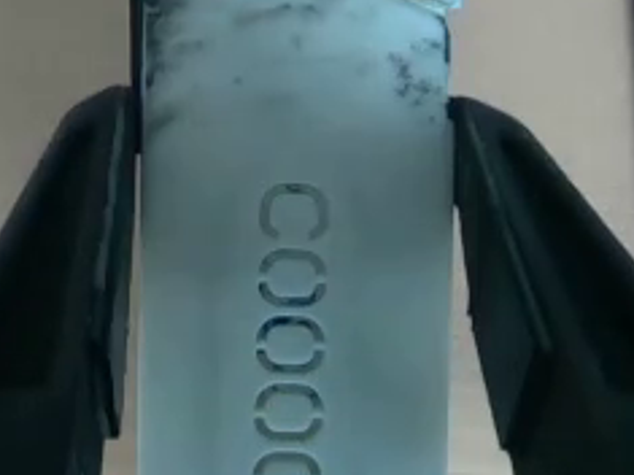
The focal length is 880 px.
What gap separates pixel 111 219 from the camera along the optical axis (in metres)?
0.104

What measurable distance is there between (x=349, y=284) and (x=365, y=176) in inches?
0.60

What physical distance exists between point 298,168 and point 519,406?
0.146 ft

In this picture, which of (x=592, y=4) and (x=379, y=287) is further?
(x=592, y=4)

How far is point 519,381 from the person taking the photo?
97 mm

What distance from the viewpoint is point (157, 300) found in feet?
0.408

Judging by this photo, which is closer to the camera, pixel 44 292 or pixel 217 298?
pixel 44 292

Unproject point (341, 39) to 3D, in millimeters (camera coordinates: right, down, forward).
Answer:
(3, -28, 124)

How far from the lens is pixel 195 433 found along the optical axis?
0.415 ft

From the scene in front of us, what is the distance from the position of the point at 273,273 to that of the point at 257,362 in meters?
0.013

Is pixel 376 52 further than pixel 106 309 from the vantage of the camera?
Yes

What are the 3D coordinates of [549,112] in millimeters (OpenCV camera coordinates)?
(57, -32, 223)

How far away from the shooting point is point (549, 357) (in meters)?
0.093

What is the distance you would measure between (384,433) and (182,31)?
0.064 m

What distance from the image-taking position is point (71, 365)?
85mm

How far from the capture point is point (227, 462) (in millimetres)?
127

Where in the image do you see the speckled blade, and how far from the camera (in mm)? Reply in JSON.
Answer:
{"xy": [292, 260], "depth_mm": 124}

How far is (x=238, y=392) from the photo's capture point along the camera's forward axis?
4.94 inches
